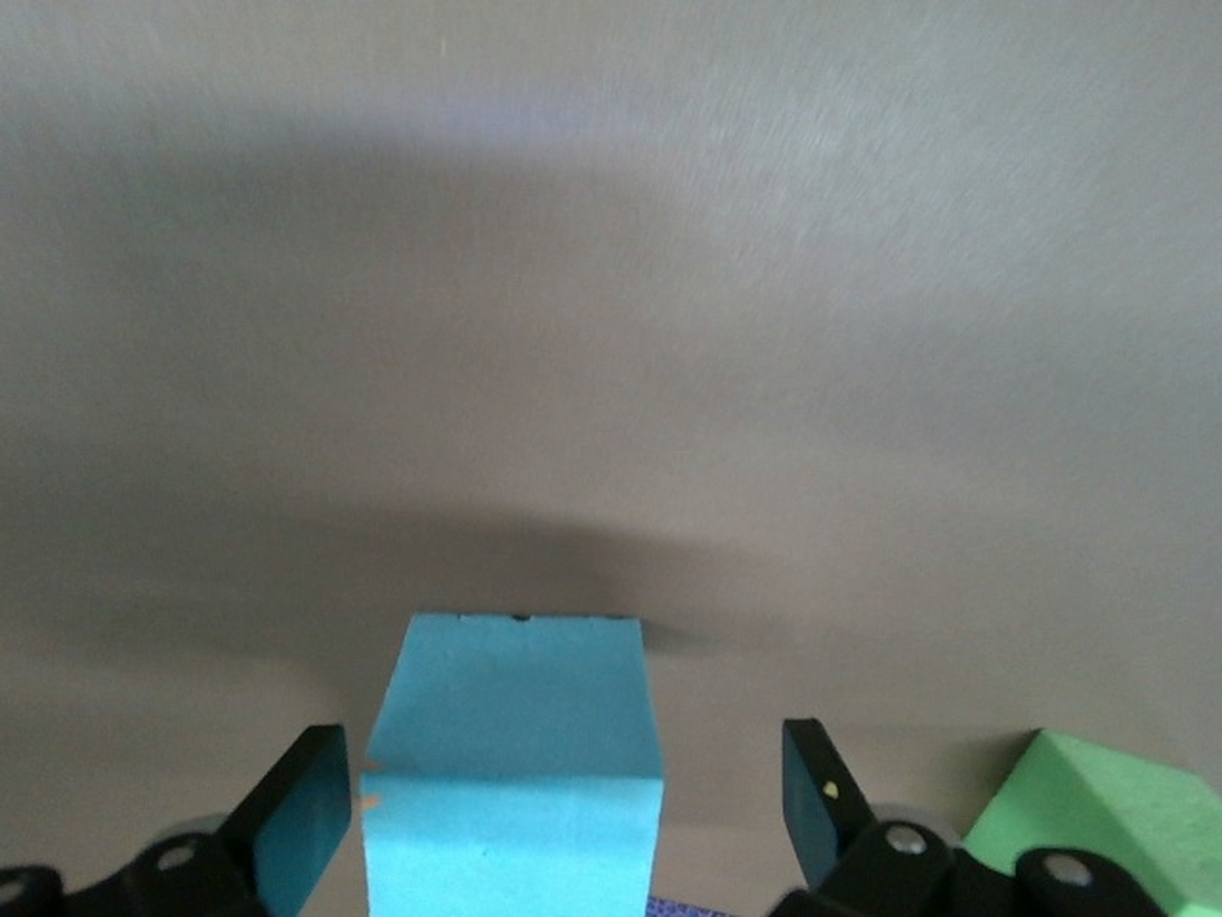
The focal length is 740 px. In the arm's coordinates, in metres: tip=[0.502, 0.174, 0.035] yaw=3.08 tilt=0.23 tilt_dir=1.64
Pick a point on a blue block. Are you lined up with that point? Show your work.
Blue block: at (512, 755)
Going straight down, the gripper lands at: (566, 730)
Gap right in the image ≈ -0.011 m
Gap up in the image ≈ 0.002 m
Image right, in the arm's axes = (cos(yaw), sin(yaw)) = (cos(3.08), sin(3.08)) = (-0.998, 0.062)
Image up, in the arm's axes = (-sin(yaw), cos(yaw)) = (-0.062, -0.998)
Move = gap right · image right + gap up · image up = -0.011 · (-0.998, 0.062) + 0.002 · (-0.062, -0.998) = (0.011, -0.003) m
New position = tip + move = (0.502, 0.174) + (0.011, -0.003) = (0.513, 0.171) m
Distance to move = √(0.011² + (-0.003)²) = 0.011 m
Lined up (within 0.02 m)? 0.011 < 0.02, so yes
